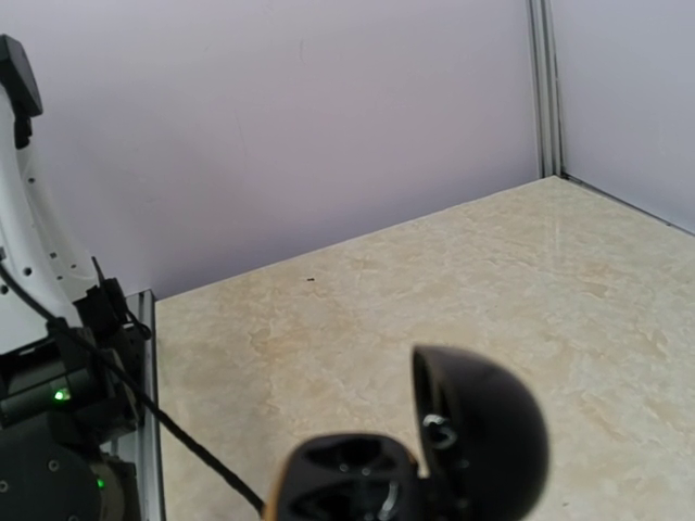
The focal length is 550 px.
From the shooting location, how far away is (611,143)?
0.826 meters

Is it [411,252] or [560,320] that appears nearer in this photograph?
[560,320]

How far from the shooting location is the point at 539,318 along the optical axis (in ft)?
1.937

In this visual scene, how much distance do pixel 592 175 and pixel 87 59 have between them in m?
0.815

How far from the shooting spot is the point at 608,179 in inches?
33.93

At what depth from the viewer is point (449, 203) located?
957 millimetres

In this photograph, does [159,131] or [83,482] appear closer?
[83,482]

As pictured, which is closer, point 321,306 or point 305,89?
point 321,306

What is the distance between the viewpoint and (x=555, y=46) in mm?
874

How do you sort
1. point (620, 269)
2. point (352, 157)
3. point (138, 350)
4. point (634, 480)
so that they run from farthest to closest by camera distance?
point (352, 157) → point (138, 350) → point (620, 269) → point (634, 480)

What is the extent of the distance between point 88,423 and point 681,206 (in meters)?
0.781

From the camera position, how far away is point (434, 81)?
862 millimetres

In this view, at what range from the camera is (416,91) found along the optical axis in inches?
33.79

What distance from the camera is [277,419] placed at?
0.529 metres

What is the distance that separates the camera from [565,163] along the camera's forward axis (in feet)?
3.184

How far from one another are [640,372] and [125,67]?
72.2cm

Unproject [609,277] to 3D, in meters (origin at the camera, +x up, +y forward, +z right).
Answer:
(-0.020, 0.630, 0.323)

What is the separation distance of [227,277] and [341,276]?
215mm

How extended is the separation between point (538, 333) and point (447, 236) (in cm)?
27.4

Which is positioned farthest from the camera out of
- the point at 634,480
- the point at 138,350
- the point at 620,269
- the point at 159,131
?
the point at 159,131

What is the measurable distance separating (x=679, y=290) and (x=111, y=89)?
2.510 ft

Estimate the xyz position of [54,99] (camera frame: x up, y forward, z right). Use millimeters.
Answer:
(220, 689, -392)

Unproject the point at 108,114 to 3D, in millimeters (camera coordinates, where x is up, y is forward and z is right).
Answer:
(203, 722, -325)
